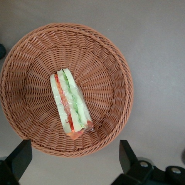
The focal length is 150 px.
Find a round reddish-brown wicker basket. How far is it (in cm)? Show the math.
Location: (118, 65)
Edges: (66, 23), (66, 157)
Apparent size = 157 - 23 = 134 px
Real size ~ 29.0 cm
Distance from the camera = focal length * real size / apparent size = 150 * 29.0 / 134 = 32.5 cm
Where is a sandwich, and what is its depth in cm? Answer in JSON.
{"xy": [71, 106], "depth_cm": 27.6}
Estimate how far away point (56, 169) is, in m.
0.414
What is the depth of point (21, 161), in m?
0.126
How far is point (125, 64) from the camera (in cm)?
29.7
